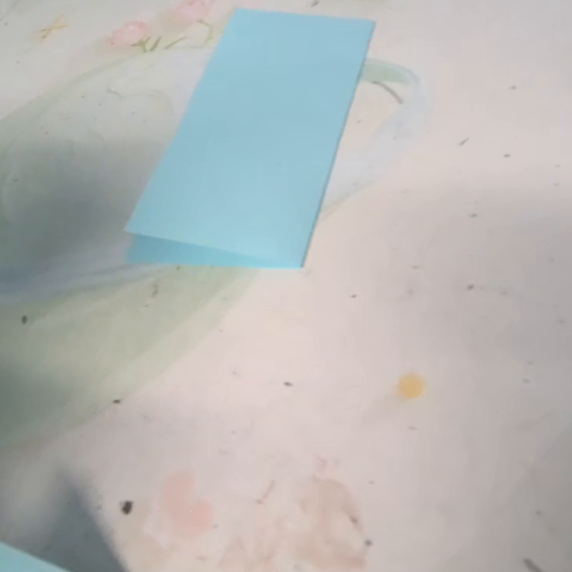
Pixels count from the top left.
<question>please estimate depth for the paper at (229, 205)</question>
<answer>Roughly 16.5 centimeters.</answer>
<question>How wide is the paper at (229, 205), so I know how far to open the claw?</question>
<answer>Somewhere near 5.6 centimeters.</answer>
